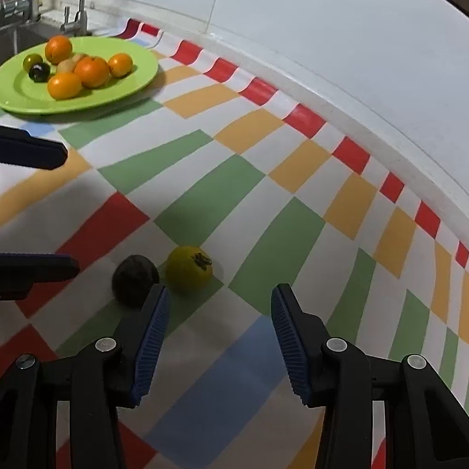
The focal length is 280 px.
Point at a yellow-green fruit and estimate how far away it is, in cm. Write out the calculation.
Pixel: (189, 267)
Edge pixels: (165, 269), (212, 269)
Apparent span = 212 - 165 = 47 px
Physical span ≈ 2.8 cm
Depth = focal length · physical span / apparent span = 280 · 2.8 / 47 = 16.7 cm
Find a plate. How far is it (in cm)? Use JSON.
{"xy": [11, 89], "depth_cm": 23.8}
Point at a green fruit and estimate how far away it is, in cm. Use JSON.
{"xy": [34, 58], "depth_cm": 26.1}
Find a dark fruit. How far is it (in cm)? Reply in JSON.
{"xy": [133, 279], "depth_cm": 14.7}
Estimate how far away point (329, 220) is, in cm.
24.9
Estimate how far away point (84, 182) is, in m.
0.203
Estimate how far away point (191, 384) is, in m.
0.139
